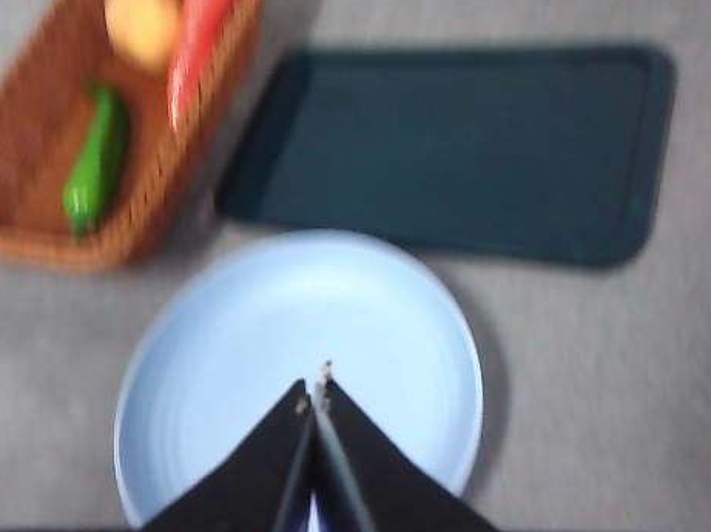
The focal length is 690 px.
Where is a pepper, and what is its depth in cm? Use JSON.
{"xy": [97, 158], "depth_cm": 48.4}
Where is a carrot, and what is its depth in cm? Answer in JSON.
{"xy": [207, 3], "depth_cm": 48.7}
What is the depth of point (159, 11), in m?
0.507
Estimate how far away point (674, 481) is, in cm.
30.5
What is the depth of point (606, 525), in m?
0.305
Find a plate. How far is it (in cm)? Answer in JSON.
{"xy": [299, 360], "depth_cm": 39.6}
